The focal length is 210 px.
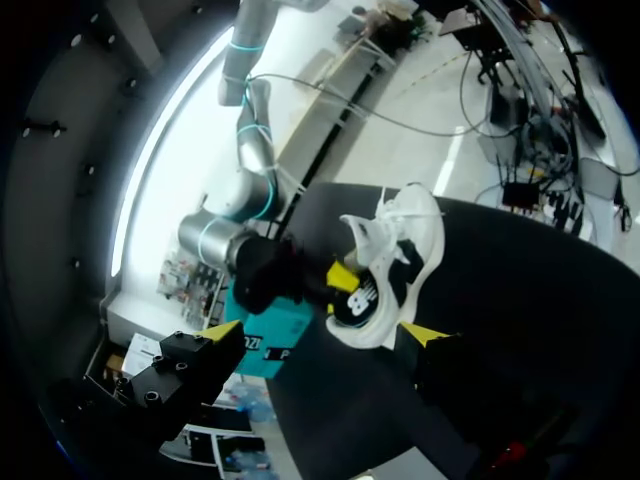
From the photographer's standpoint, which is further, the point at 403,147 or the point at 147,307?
the point at 147,307

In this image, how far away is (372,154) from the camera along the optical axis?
209.4 cm

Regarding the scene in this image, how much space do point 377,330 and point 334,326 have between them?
6.3 centimetres

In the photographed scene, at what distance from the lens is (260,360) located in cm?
51.5

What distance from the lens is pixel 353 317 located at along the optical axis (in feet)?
0.892

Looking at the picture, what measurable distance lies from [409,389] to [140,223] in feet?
11.993

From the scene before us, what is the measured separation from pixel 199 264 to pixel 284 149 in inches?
76.72

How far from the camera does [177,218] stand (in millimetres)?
2597

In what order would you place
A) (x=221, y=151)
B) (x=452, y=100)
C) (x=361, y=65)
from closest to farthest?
1. (x=452, y=100)
2. (x=221, y=151)
3. (x=361, y=65)

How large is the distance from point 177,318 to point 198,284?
1.014 meters

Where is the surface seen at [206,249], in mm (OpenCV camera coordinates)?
(-201, 7, 334)

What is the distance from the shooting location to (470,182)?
100.7cm

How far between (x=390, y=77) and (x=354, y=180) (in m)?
2.093

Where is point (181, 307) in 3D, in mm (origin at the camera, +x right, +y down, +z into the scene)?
(-2440, 1089, 3004)

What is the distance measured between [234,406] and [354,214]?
10.351 ft

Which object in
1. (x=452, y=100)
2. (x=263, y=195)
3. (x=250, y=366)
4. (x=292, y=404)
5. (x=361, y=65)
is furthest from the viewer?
(x=361, y=65)

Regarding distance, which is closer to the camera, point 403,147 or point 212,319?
point 403,147

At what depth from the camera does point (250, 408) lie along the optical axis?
1417mm

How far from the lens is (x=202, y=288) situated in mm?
2828

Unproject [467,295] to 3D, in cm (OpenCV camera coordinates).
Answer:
(20.4, 7.0, 23.7)

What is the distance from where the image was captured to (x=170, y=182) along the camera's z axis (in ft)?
7.865

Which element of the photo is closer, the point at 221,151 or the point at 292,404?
the point at 292,404

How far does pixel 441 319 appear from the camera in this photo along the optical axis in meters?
0.258
